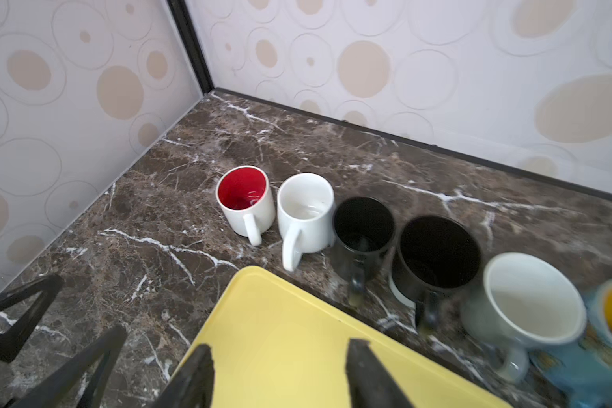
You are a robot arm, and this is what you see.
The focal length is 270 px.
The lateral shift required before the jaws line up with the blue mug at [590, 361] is 28.8 centimetres right.
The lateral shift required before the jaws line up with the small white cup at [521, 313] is 26.2 centimetres right.
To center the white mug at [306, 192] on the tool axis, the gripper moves 4.4 centimetres right and 8.1 centimetres down.
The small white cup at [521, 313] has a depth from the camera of 28.3 centimetres.
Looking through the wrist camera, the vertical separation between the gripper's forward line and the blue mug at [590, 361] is 14.4 centimetres down.
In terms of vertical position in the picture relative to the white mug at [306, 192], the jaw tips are further down.
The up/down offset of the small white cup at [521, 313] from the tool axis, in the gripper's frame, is 13.9 centimetres down.
